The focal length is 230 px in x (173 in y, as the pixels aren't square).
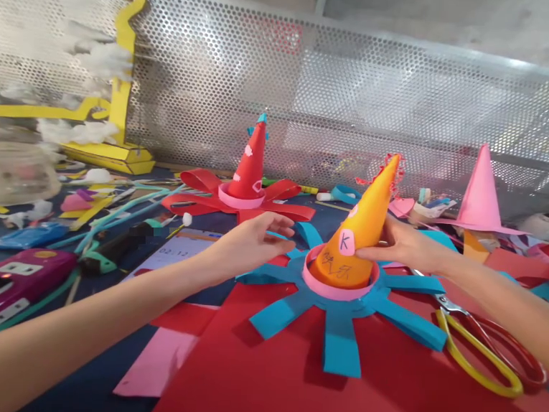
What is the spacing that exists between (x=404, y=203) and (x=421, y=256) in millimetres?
430

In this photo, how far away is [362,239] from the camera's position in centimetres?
27.1

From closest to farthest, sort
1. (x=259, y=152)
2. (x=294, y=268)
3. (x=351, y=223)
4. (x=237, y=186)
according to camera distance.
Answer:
(x=351, y=223), (x=294, y=268), (x=259, y=152), (x=237, y=186)

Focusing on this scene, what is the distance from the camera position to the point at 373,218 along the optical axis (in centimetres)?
25.8

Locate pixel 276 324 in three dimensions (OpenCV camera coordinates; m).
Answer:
(0.003, 0.172, 0.257)

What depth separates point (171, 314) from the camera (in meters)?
0.281

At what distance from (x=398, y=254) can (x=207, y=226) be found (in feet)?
1.104

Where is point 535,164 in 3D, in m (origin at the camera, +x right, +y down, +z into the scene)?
(0.705, -0.147, 0.508)

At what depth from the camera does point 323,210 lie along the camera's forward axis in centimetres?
54.9

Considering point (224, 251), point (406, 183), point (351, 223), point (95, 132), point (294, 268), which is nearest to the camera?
point (224, 251)

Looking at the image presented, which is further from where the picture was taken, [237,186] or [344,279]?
[237,186]

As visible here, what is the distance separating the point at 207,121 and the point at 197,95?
7.52 inches

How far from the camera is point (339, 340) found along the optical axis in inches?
9.46

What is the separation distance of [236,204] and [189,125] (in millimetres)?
1323

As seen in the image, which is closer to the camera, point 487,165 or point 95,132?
point 487,165

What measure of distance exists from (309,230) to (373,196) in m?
0.210

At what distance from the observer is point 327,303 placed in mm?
300

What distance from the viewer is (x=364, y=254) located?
26.9cm

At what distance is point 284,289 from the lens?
31.9 centimetres

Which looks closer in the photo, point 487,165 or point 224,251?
point 224,251

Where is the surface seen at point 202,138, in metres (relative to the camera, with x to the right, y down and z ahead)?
(-0.482, -0.612, 1.610)

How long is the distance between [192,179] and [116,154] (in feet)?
0.645

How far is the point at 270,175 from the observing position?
2.207 feet
